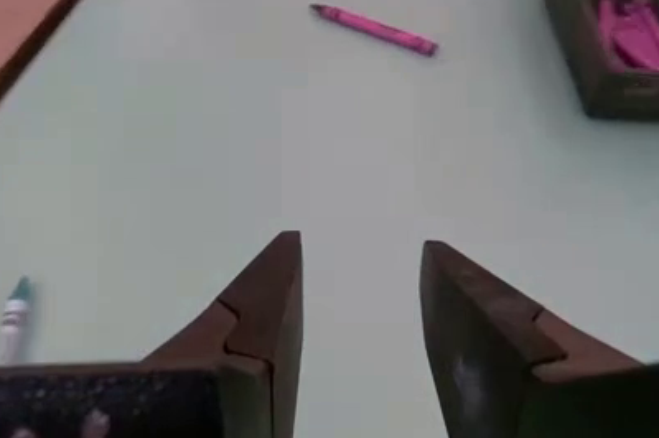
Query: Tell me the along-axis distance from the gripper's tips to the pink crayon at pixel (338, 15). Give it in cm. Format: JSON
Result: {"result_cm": 28.2}
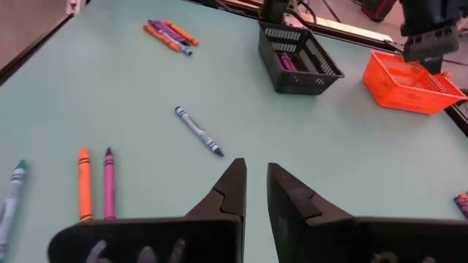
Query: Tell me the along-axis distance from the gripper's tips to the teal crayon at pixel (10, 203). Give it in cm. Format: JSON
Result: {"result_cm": 5.7}
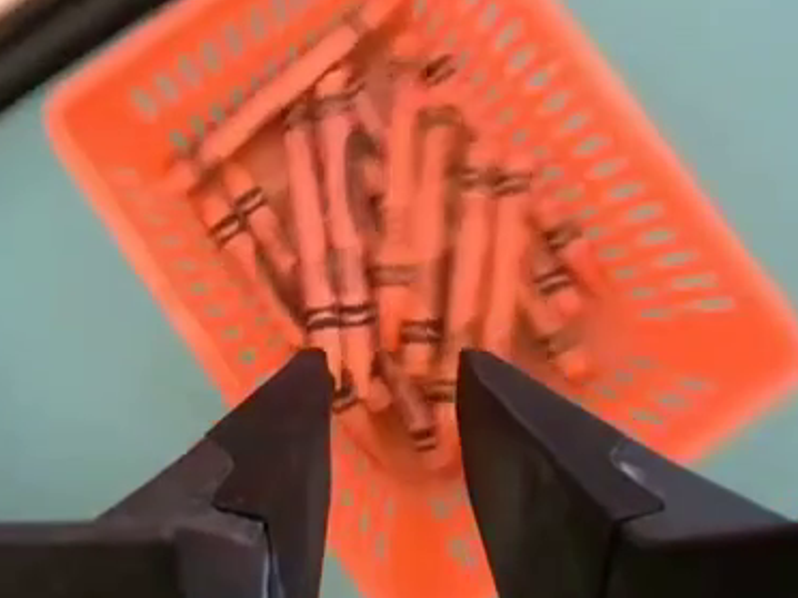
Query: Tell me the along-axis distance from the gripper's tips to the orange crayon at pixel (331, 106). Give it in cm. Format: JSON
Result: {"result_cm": 10.9}
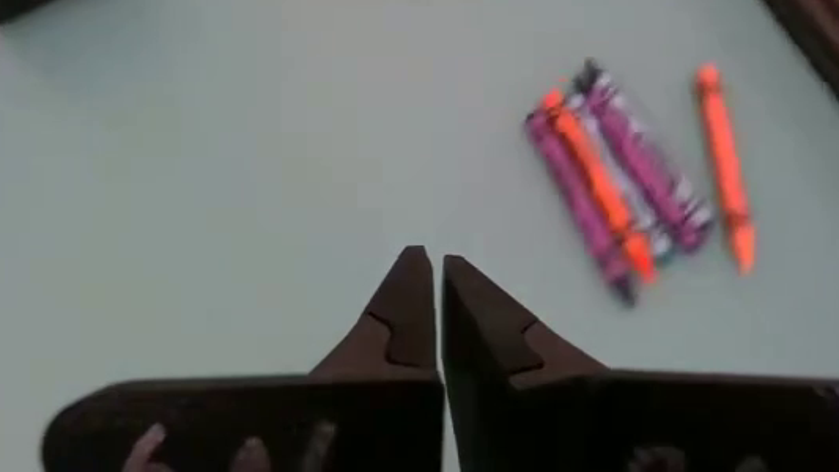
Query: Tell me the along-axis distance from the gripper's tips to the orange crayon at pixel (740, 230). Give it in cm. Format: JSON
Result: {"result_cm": 8.8}
